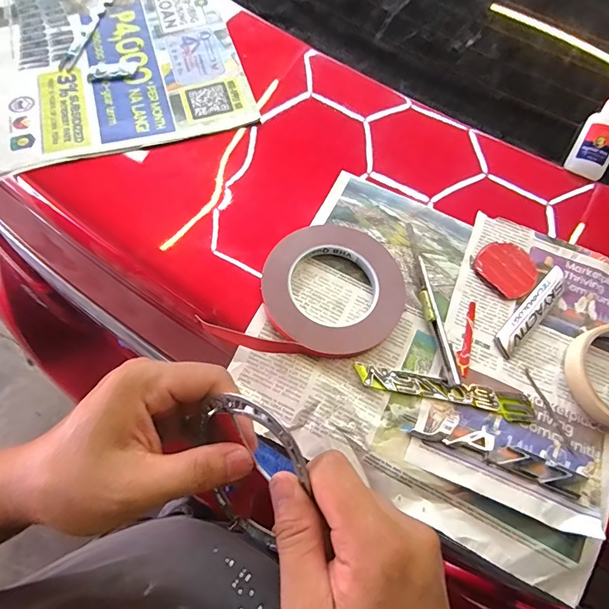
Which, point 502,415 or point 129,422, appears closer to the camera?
point 129,422

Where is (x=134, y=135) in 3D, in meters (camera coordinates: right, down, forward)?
(-0.179, -0.178, 0.432)

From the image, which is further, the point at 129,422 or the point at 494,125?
the point at 494,125

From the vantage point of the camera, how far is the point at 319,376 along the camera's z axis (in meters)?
0.335

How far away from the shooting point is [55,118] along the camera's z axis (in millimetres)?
435

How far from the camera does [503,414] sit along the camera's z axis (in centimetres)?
33.7

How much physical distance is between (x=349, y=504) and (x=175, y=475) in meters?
0.090

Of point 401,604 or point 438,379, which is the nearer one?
point 401,604

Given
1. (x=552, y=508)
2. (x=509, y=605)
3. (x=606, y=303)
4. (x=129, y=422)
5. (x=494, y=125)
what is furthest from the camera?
(x=509, y=605)

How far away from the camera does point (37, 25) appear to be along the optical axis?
1.638ft

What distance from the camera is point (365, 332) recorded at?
348 millimetres

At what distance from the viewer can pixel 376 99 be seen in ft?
1.625

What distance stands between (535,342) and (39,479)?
385mm

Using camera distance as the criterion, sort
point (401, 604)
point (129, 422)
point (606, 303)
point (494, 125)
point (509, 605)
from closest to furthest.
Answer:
point (401, 604)
point (129, 422)
point (606, 303)
point (494, 125)
point (509, 605)

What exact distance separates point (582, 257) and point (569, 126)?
6.41 inches

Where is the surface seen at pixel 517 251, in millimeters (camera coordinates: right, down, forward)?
(207, -51, 399)

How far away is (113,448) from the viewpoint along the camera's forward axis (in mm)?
211

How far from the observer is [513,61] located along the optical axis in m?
0.467

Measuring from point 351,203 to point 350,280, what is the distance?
0.087 m

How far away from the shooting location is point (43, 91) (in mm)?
451

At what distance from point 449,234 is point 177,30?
408 millimetres

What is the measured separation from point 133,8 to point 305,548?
61.2 centimetres

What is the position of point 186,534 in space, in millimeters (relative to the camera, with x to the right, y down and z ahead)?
(-104, 202, 361)
